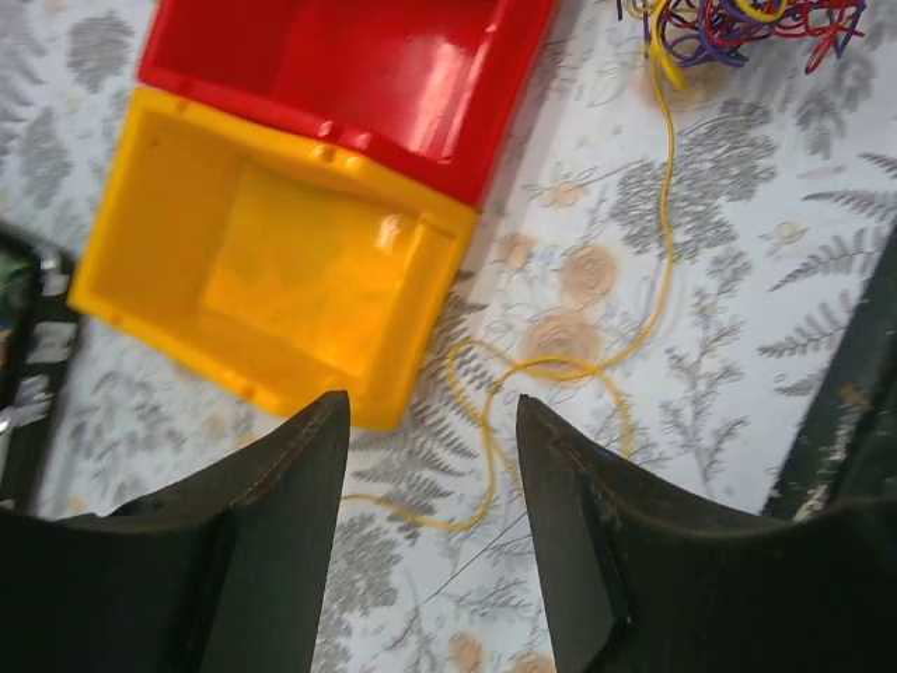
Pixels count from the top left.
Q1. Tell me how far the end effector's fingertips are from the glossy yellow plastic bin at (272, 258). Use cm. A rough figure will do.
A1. Close to 22 cm.

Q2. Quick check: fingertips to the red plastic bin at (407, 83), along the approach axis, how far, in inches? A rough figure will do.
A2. 9 in in the pointing direction.

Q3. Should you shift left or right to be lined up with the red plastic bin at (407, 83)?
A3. Going by the photo, left.

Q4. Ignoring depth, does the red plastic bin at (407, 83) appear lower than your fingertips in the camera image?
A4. No.

